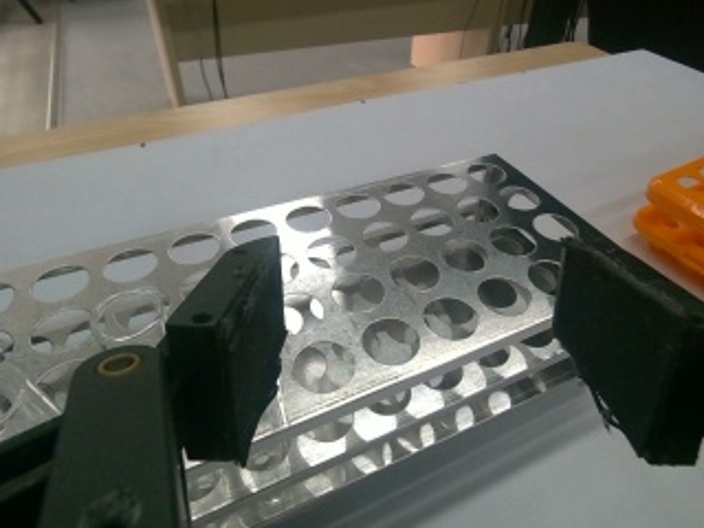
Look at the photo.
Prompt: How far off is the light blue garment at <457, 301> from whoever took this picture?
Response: I can't spot any light blue garment.

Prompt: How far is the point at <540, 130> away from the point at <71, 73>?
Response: approximately 96.1 inches

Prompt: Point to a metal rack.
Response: <390, 273>

